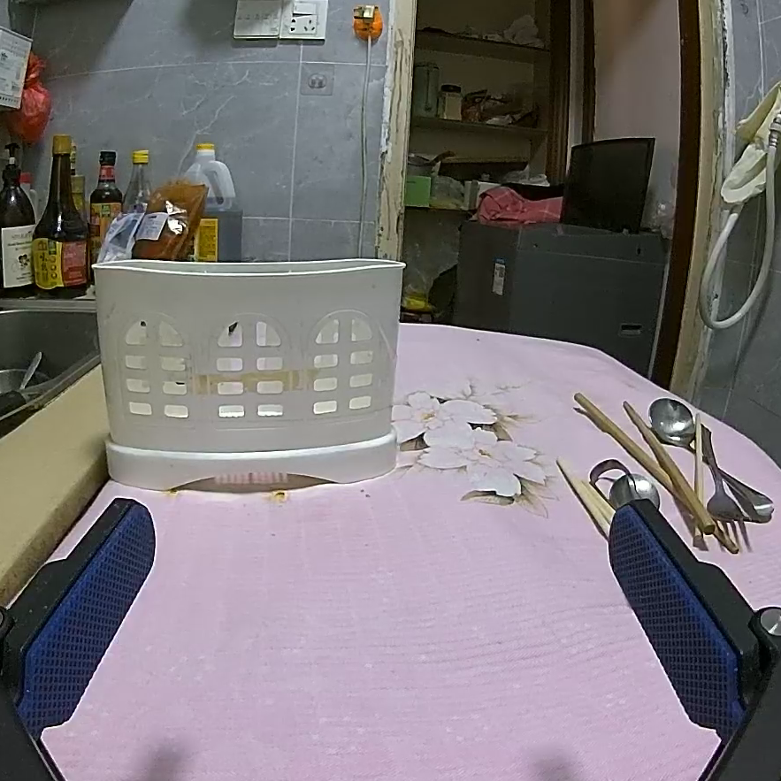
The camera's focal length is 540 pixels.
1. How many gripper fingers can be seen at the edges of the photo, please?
Two gripper fingers.
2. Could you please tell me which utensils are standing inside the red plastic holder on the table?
The holder is white, and no utensils are visible in it.
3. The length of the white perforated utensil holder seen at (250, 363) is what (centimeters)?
around 17.4 centimetres
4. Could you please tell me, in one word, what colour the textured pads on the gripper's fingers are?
Blue
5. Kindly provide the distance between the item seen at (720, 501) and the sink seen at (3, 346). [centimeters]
It comes to 89.1 centimetres.
